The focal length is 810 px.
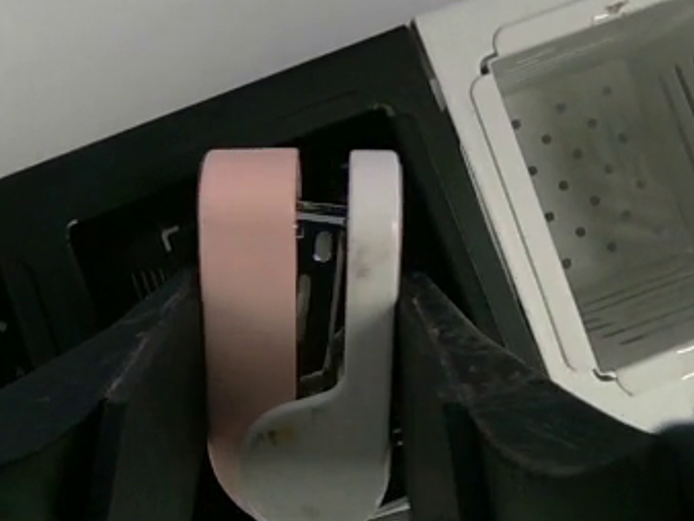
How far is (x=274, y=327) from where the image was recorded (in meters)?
0.133

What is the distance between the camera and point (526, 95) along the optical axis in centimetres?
28.4

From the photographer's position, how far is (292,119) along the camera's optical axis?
0.568 ft

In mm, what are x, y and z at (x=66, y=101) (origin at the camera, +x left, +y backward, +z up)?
(106, -299, 60)

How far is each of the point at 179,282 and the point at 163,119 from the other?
0.053 m

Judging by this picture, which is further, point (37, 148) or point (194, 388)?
point (37, 148)

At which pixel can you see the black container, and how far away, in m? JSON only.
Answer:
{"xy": [21, 218], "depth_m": 0.171}

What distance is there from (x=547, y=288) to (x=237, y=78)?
16.9cm

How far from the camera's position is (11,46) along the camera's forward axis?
298 millimetres

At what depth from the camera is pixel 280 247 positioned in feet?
0.424

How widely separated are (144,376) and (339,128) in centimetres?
9.3

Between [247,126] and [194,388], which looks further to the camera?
[247,126]

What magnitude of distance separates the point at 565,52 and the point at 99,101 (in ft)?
0.596

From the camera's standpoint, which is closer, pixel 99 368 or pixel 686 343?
pixel 99 368

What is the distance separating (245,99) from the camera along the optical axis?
0.174 metres

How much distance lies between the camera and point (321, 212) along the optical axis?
136 mm

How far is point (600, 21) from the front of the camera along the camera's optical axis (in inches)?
6.90

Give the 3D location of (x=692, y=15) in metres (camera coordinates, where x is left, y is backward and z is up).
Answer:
(-0.096, -0.220, 0.068)
